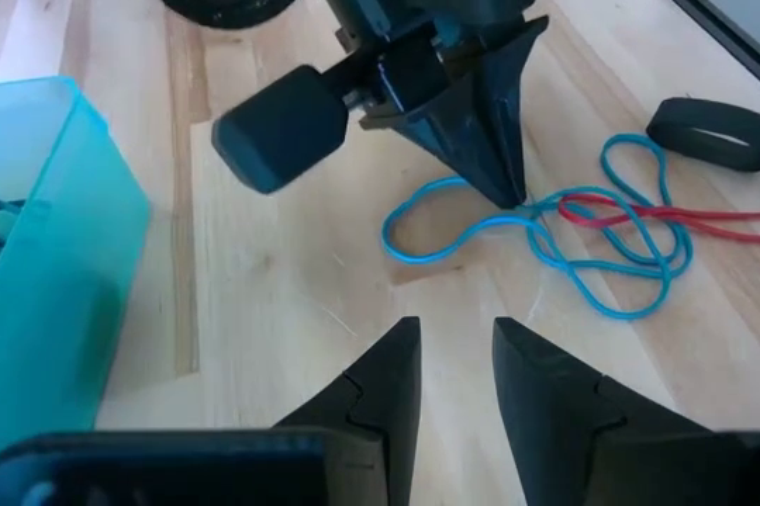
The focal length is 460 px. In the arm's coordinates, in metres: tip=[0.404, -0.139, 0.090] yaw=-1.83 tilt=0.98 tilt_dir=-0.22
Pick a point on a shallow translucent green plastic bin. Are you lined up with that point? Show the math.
Shallow translucent green plastic bin: pixel (57, 356)
Spot straight below the gripper: (455, 428)
Offset right in the image ≈ -0.144 m
Offset up in the image ≈ 0.019 m
Image right, in the arm's axes = (cos(yaw), sin(yaw)) = (cos(-1.83), sin(-1.83)) = (-0.256, -0.967)
Image up, in the arm's axes = (-sin(yaw), cos(yaw)) = (0.967, -0.256)
Move = offset right × image right + offset up × image up = -0.144 × (-0.256, -0.967) + 0.019 × (0.967, -0.256) = (0.055, 0.134) m
Goal = tip + move = (0.404, -0.139) + (0.055, 0.134) = (0.459, -0.005) m
Distance to move = √(0.055² + 0.134²) = 0.145 m
Lined up (within 0.02 m)? 0.145 ≥ 0.02, so no
